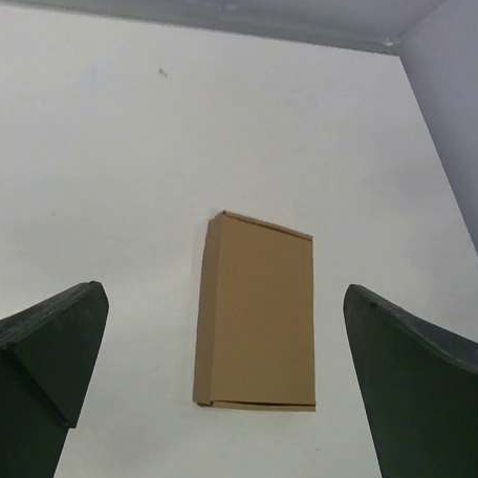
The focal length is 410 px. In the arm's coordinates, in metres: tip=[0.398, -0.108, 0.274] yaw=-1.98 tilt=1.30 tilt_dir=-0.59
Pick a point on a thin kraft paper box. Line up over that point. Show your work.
Thin kraft paper box: at (256, 356)
Where the gripper would land: (73, 350)
Gap right in the picture ≈ 0.174 m
Gap up in the picture ≈ 0.003 m
Picture right, in the arm's axes = (cos(yaw), sin(yaw)) = (cos(-1.98), sin(-1.98)) = (-0.398, -0.917)
Picture up, in the arm's axes = (-sin(yaw), cos(yaw)) = (0.917, -0.398)
Move = gap right · picture right + gap up · picture up = 0.174 · (-0.398, -0.917) + 0.003 · (0.917, -0.398) = (-0.067, -0.161) m
Target = tip + move = (0.398, -0.108) + (-0.067, -0.161) = (0.331, -0.269) m
Distance to move = √((-0.067)² + (-0.161)²) = 0.174 m
Lined up to begin with (within 0.02 m)? 0.174 ≥ 0.02, so no
